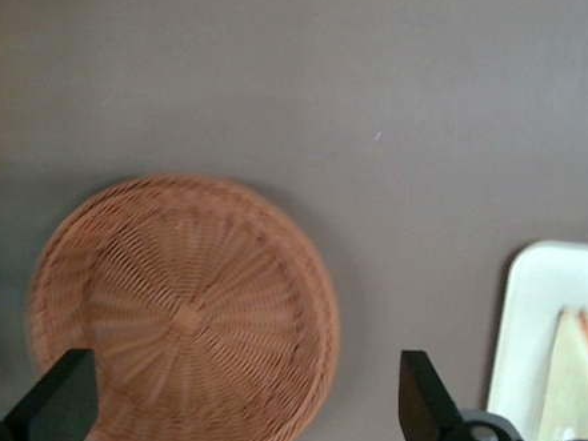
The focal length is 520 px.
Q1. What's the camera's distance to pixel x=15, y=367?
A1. 56.1 cm

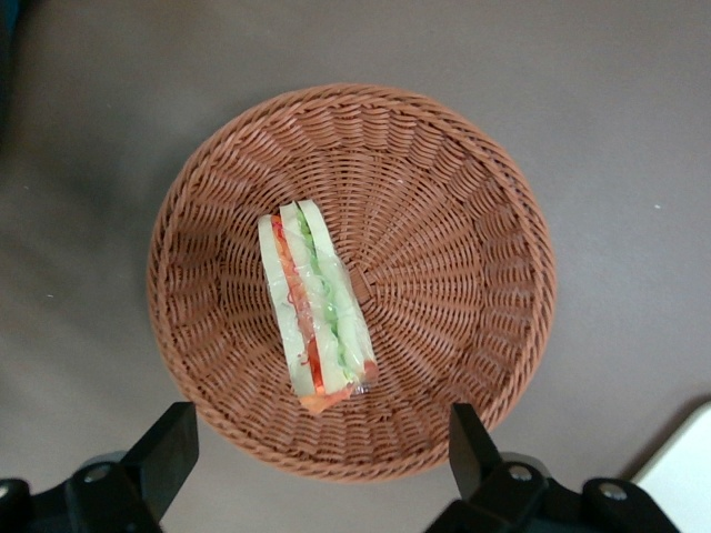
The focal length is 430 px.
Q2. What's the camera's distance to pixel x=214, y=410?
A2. 33.1 cm

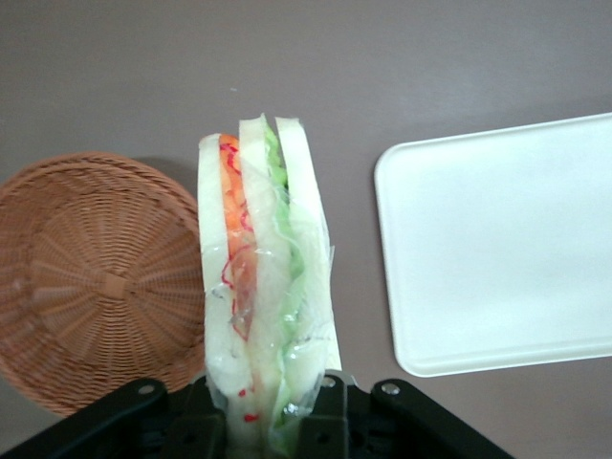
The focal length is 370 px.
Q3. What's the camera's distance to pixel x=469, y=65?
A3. 38.7 cm

